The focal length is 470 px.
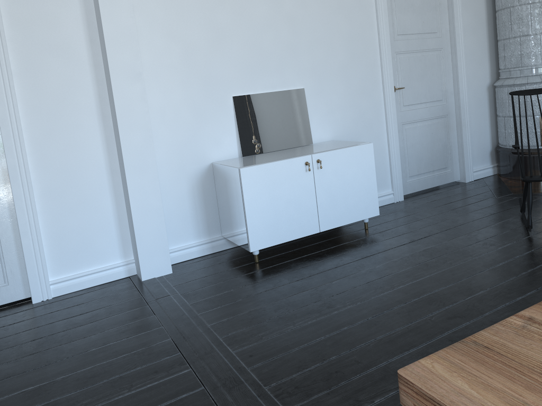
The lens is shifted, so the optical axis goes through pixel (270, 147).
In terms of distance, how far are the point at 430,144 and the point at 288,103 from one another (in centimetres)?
183

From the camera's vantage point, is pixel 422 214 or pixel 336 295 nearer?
pixel 336 295

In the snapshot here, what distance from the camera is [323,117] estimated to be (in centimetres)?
425

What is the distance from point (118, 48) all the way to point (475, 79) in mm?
3856

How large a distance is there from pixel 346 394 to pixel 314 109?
106 inches

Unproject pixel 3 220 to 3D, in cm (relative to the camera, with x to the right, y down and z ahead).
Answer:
(-180, 49, 314)

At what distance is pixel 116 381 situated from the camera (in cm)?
214

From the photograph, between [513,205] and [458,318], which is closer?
[458,318]

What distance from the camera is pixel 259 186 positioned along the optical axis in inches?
132

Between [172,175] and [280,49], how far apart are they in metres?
1.41

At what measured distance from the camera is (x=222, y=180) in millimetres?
3617

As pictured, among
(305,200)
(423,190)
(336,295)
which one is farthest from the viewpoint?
(423,190)

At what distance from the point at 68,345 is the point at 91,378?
1.39ft

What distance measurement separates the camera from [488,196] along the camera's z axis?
4.50 meters

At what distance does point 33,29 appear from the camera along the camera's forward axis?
312cm

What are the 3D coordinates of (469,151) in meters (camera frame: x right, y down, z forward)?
(2.19, 0.05, 5.14)

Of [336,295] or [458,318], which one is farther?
[336,295]

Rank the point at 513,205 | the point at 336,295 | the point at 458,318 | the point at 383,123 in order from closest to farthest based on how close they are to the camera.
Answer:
1. the point at 458,318
2. the point at 336,295
3. the point at 513,205
4. the point at 383,123

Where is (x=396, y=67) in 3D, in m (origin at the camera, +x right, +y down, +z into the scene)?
(1.26, -0.80, 4.70)

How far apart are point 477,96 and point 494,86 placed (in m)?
0.32

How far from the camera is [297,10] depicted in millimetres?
4072

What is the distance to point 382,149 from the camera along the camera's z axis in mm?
4596

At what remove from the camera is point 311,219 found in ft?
11.7
